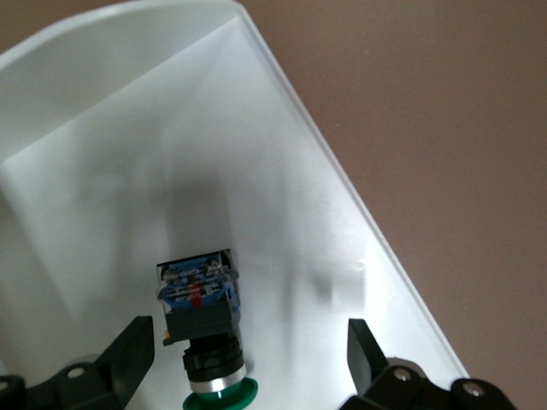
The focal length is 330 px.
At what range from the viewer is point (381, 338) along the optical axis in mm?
186

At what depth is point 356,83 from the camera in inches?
10.40

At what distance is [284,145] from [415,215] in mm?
134

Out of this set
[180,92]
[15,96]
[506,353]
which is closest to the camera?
[15,96]

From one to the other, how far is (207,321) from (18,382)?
0.074 m

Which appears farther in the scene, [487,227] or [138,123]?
[487,227]

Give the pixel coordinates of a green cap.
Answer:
[217, 398]

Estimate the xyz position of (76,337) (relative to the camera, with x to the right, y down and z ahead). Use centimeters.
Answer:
(-11.7, 7.7, 19.3)

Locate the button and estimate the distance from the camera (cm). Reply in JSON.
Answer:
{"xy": [202, 329], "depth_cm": 16.0}

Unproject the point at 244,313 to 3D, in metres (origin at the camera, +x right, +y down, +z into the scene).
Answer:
(-0.018, 0.062, 0.189)

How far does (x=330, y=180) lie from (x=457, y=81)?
15.8 centimetres

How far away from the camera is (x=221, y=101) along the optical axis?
0.191 meters

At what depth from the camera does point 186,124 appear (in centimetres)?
19.2

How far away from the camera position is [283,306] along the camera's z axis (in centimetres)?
18.9

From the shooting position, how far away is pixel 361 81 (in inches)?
10.39

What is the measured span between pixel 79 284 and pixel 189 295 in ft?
0.263

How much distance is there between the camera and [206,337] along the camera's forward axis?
0.162 metres

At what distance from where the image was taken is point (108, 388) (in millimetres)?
109

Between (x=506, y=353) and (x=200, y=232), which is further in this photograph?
(x=506, y=353)
